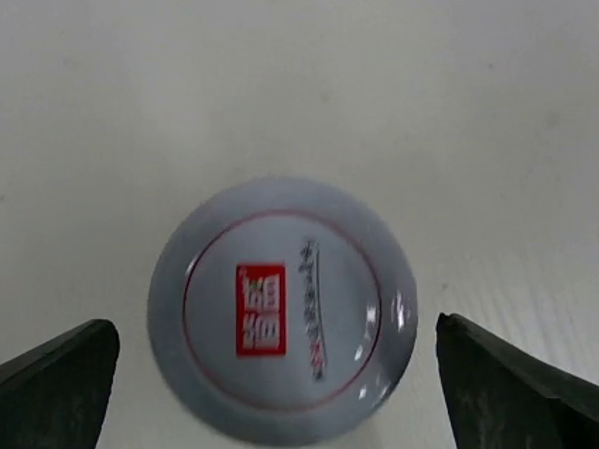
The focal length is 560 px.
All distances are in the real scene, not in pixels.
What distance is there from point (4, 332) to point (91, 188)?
0.066m

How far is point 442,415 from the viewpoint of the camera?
8.07 inches

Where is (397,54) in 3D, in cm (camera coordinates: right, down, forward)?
(4.0, -6.9, 23.0)

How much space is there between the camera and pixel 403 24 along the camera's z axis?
23.3 centimetres

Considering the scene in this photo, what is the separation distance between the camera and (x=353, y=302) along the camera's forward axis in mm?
120

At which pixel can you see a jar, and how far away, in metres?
[281, 312], 0.121 metres

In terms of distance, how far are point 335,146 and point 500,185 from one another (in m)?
0.066

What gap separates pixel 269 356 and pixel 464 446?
5.0cm

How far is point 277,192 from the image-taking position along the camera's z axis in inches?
4.97

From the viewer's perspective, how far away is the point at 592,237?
0.214 m

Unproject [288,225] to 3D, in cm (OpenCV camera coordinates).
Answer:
(-0.2, 0.0, 12.4)

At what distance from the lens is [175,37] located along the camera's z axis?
235mm

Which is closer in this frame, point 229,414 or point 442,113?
point 229,414

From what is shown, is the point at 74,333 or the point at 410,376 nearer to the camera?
the point at 74,333

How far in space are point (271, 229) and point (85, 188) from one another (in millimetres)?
130

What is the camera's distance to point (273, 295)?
4.78 inches

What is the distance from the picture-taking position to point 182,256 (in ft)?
0.409

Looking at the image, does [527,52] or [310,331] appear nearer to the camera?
[310,331]
